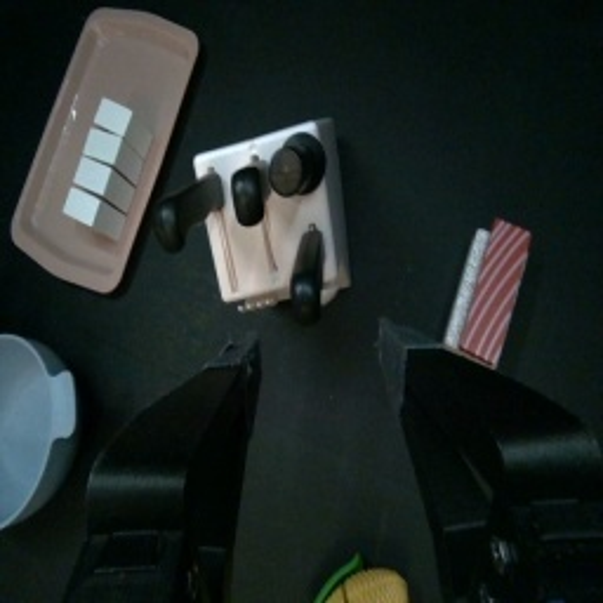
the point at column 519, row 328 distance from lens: 0.284 m
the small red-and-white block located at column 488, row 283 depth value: 0.276 m
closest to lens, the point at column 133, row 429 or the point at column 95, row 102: The point at column 133, row 429
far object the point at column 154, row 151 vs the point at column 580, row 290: The point at column 154, row 151
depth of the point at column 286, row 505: 0.303 m
